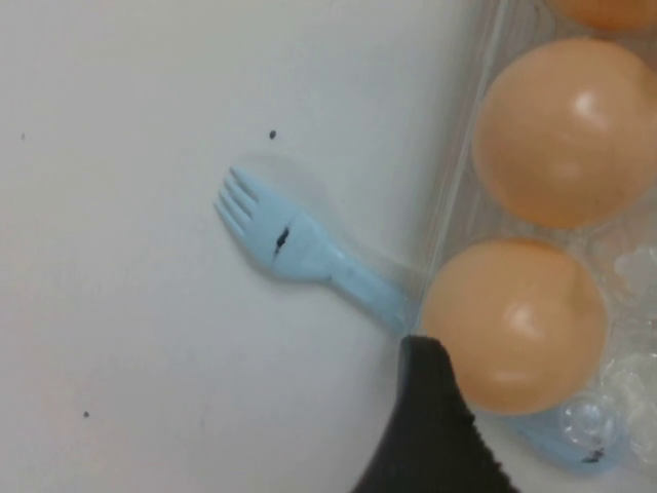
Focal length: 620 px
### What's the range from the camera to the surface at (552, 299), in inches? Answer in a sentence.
In camera coordinates, the surface at (552, 299) has a depth of 5 in.

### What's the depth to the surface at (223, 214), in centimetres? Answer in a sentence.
The estimated depth of the surface at (223, 214) from the camera is 23 cm.

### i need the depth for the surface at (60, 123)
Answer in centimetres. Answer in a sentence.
The surface at (60, 123) is at a depth of 27 cm.

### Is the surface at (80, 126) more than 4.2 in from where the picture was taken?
yes

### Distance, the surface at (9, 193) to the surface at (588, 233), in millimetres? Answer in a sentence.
The surface at (9, 193) and the surface at (588, 233) sit about 255 mm from each other.

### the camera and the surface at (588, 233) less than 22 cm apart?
yes

